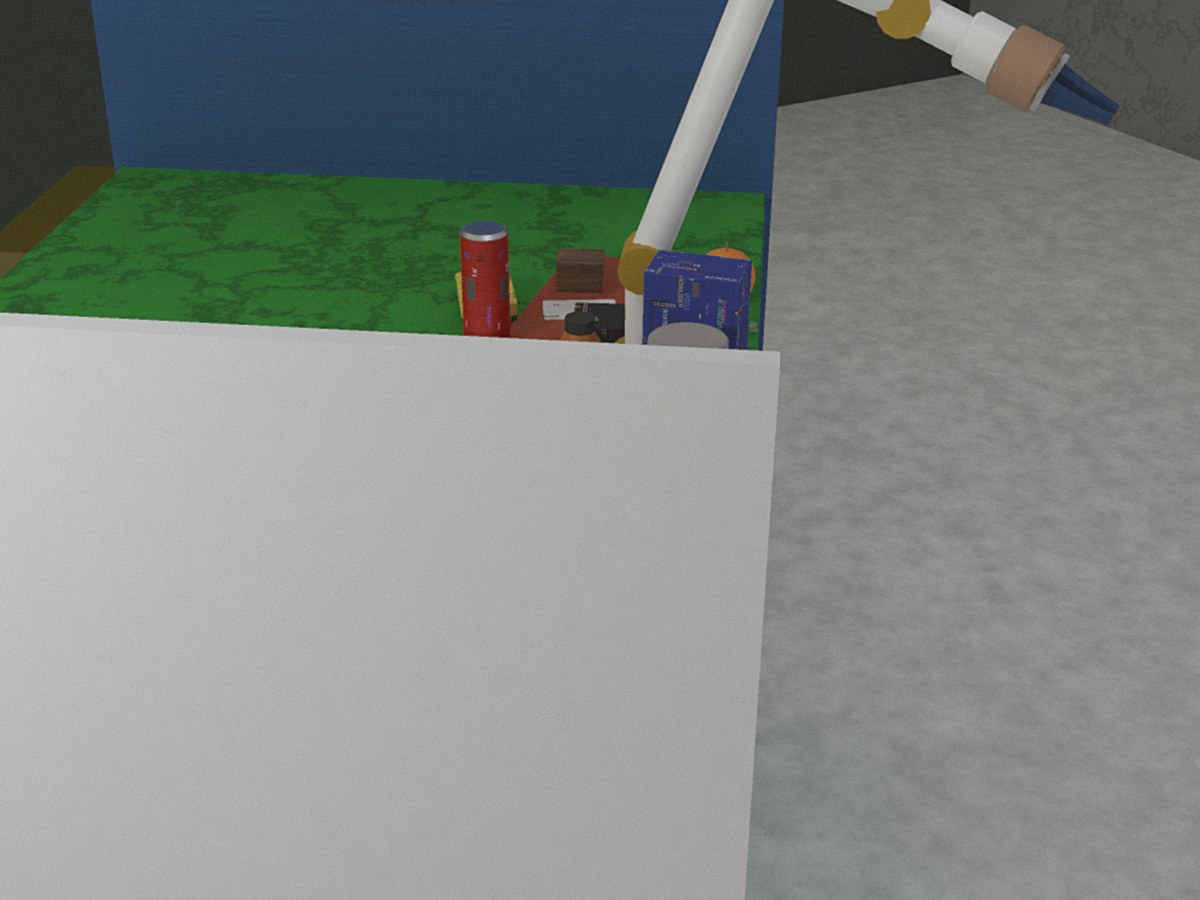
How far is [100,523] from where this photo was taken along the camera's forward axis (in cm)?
114.8

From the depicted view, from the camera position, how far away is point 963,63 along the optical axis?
5.214 feet

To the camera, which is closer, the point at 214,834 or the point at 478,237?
the point at 214,834

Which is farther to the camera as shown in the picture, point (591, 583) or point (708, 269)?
point (708, 269)

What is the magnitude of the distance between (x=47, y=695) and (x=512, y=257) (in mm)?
988

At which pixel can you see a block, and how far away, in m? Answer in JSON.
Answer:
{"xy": [580, 270], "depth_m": 1.951}

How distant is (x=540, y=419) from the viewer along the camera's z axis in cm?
107.1

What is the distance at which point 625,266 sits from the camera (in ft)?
5.516

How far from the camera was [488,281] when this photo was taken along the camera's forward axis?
178.4cm

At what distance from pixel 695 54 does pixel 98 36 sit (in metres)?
0.830

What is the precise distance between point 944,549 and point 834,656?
0.434 metres

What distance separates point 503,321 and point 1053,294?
9.027 ft

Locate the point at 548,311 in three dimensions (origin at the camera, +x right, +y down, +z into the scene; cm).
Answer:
(-6.0, -16.2, 191.3)

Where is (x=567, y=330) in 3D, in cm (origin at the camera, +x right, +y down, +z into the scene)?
(-3.2, -11.7, 160.1)

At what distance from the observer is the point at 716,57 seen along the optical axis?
157.8 cm

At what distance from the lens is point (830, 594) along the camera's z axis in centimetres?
300.8

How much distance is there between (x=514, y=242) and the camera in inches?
83.04

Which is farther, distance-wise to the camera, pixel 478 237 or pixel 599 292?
pixel 599 292
